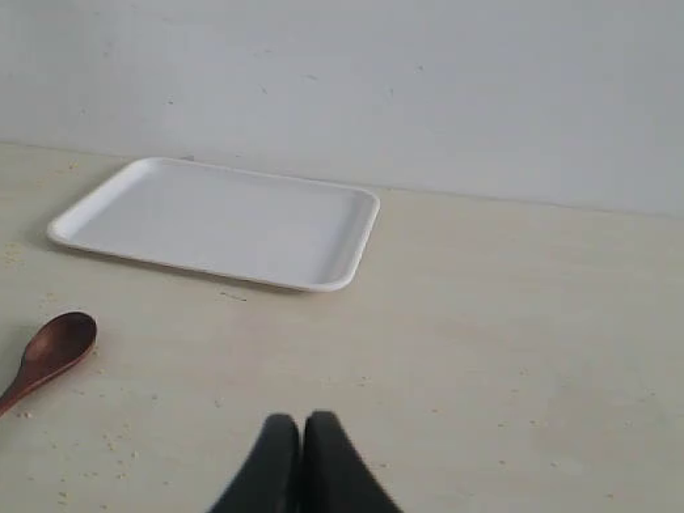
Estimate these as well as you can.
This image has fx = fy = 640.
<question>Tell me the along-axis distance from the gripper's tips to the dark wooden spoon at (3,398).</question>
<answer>about 227 millimetres</answer>
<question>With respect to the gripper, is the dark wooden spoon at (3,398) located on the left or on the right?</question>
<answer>left</answer>
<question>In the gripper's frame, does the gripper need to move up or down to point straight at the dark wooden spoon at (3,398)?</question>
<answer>down</answer>
